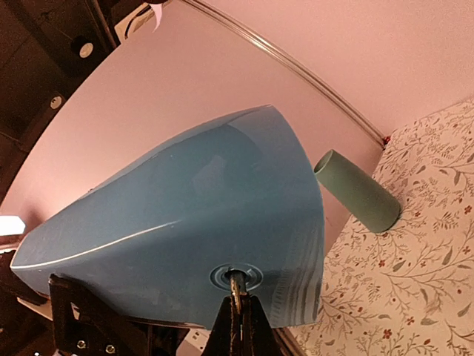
[INFO] lateral gap to the round socket @ <235, 277>: Left 0.002m
[INFO] the round socket @ <235, 277> height off gripper centerline, wrist view: Up 0.015m
